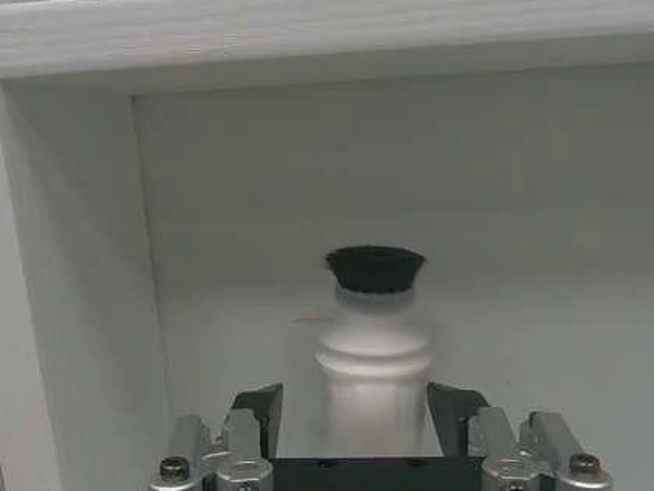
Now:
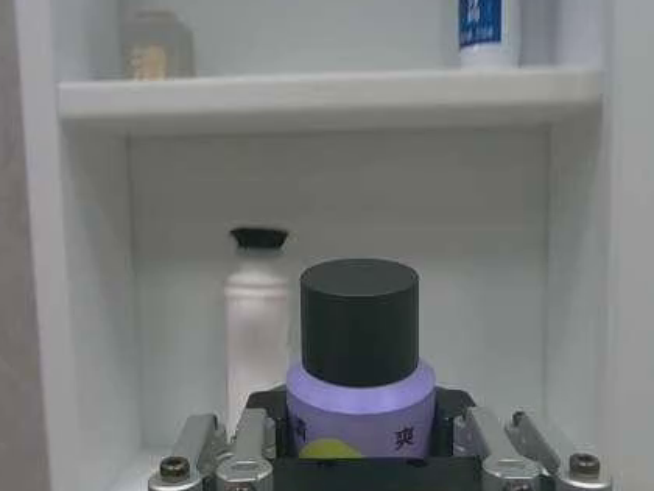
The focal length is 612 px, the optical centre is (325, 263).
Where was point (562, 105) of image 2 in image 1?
out of view
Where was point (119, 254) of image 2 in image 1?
[133, 298]
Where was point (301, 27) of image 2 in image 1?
out of view
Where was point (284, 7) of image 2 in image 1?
out of view
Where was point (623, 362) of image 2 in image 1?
out of view
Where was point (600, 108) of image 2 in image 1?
out of view
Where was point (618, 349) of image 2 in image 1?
out of view
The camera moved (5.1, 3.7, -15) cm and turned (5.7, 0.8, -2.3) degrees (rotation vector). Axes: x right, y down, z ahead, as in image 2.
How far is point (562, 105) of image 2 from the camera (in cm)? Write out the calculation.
Match in image 1: out of view, so can't triangulate
Estimated depth ≈ 29.0 cm
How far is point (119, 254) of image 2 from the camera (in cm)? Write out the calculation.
Match in image 1: (133, 298)
Lens distortion: small
Corrected for the turn = (133, 298) rotated by (-5.7, -0.8, 2.3) degrees = (119, 352)
Disparity in y = 352 - 254 = 98 px
Pixels from centre = 352 - 263 = 89 px
Depth = (focal length × move down - pixels from centre × move ahead) / disparity = (612 × 3.7 - 89 × (-15)) / 98 = (2264.4 - (-1335)) / 98 = 3599.4 / 98 = 36.7 cm
